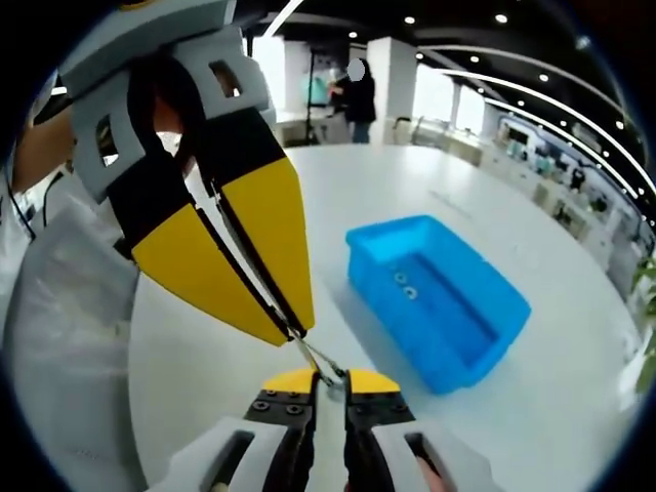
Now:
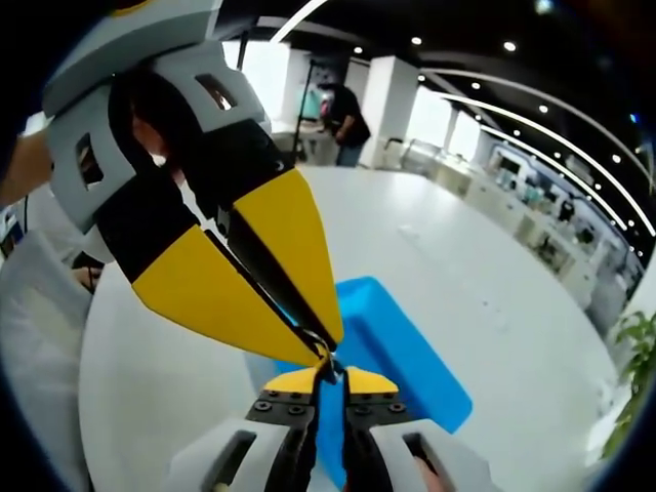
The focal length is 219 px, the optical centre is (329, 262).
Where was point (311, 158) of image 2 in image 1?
[323, 142]
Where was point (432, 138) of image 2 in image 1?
[438, 114]
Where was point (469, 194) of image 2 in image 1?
[483, 166]
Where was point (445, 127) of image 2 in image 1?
[449, 102]
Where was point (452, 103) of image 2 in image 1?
[453, 78]
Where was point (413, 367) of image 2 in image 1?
[474, 286]
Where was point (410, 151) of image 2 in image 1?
[419, 128]
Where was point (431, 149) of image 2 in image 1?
[439, 125]
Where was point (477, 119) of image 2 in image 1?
[480, 92]
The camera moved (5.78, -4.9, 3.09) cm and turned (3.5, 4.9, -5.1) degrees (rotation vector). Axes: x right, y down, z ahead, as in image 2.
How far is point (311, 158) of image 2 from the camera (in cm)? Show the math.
Match in image 1: (323, 142)
Lens distortion: too large to triangulate
Estimated depth ≈ 213.9 cm
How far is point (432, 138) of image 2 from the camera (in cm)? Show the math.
Match in image 1: (438, 114)
Lens distortion: too large to triangulate
Estimated depth ≈ 347.3 cm
